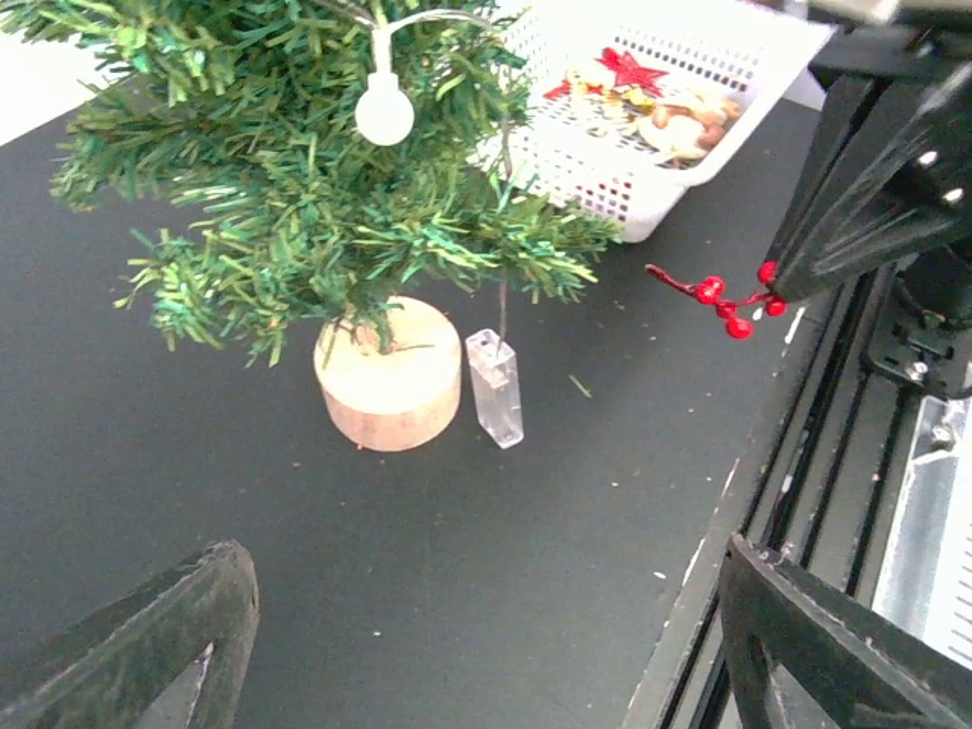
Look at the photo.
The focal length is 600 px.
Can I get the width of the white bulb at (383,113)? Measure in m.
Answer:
The white bulb at (383,113): about 0.016 meters.
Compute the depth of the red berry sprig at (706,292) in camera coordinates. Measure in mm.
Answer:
I'd estimate 238 millimeters.
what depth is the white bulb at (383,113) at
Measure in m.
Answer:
The white bulb at (383,113) sits about 0.162 meters away.
